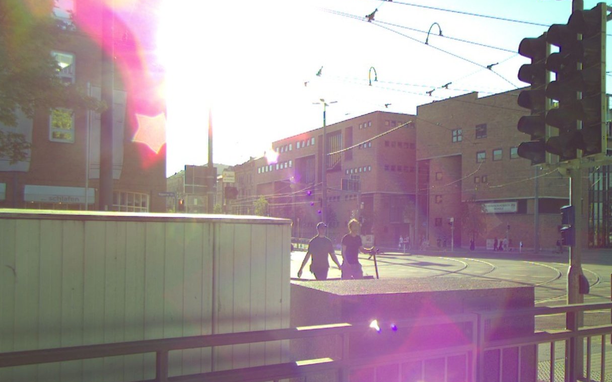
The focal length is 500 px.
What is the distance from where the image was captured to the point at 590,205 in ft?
208

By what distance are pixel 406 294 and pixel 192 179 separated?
2311cm

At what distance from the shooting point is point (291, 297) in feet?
37.7

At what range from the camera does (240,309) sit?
871 cm

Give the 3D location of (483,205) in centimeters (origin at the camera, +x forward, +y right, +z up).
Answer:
(6148, 2237, -174)

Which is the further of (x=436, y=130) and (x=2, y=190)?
(x=436, y=130)

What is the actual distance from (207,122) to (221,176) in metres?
18.3

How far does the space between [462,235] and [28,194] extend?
57.1m

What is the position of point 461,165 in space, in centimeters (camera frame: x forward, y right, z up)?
(7017, 2218, 339)

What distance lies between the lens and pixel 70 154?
26.2 m

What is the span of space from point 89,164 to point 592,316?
20.2 m

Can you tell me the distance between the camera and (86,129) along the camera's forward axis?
22.3 metres

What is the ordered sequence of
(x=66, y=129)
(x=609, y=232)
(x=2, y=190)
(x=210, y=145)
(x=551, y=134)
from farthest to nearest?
(x=609, y=232) → (x=210, y=145) → (x=66, y=129) → (x=2, y=190) → (x=551, y=134)

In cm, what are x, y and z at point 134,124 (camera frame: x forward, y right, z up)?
(2768, -927, 341)

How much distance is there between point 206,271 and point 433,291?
36.8 feet

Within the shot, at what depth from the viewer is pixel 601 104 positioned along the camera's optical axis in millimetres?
4463

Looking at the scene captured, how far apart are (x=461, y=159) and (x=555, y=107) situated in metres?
68.4

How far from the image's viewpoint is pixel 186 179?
32756 mm

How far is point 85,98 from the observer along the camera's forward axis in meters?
13.8

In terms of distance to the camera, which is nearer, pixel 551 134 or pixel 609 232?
pixel 551 134

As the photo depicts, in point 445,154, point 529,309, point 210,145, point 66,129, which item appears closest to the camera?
point 529,309

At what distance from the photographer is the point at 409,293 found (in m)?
12.5

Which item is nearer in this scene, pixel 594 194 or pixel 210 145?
pixel 210 145
